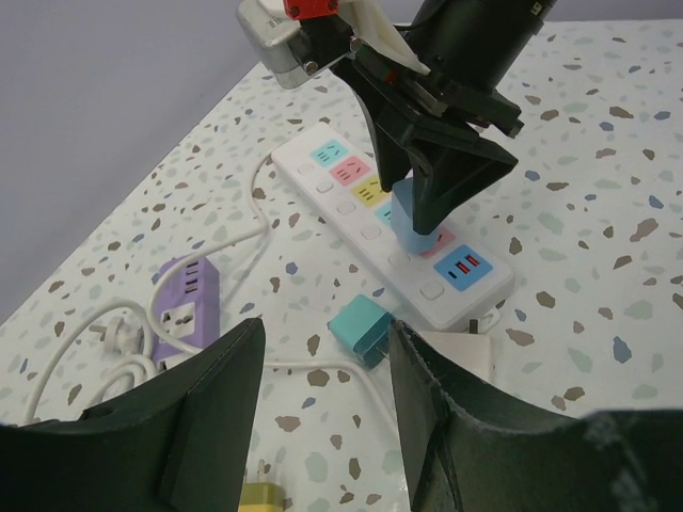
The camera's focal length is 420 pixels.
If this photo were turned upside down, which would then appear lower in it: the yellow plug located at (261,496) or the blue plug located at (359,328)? the blue plug
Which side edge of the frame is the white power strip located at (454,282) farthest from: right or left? left
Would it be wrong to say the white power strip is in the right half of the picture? no
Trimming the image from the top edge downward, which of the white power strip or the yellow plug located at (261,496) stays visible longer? the yellow plug
